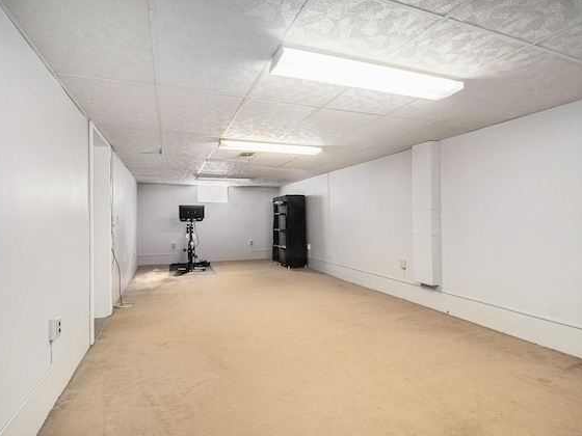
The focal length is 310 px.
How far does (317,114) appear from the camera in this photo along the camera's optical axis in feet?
9.70

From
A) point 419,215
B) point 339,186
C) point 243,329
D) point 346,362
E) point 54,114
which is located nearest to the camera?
point 54,114

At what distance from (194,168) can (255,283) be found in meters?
2.53

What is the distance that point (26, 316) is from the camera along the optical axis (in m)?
1.61

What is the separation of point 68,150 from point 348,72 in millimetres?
2157

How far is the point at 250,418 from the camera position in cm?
186

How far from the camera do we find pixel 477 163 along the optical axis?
3602 millimetres

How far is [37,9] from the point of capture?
1.41 meters

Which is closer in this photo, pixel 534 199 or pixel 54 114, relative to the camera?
pixel 54 114

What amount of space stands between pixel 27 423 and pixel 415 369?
2561mm

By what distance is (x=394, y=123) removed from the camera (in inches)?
128

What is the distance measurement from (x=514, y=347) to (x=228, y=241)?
7344mm

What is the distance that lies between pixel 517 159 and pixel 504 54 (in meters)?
1.69

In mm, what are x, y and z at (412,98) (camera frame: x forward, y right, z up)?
(2559, 1007, 1000)

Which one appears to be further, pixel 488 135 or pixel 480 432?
pixel 488 135

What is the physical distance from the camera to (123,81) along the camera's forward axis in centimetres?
216

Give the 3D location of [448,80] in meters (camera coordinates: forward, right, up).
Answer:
(2.19, 1.12, 0.98)

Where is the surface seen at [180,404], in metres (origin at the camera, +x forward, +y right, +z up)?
(2.00, -0.73, -1.23)

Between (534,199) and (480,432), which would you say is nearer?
(480,432)

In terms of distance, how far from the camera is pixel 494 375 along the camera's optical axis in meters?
2.39

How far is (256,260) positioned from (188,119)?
6.53 meters

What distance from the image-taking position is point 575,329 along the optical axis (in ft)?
8.98

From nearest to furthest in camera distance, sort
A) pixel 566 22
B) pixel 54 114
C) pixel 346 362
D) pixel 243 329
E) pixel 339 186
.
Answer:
1. pixel 566 22
2. pixel 54 114
3. pixel 346 362
4. pixel 243 329
5. pixel 339 186
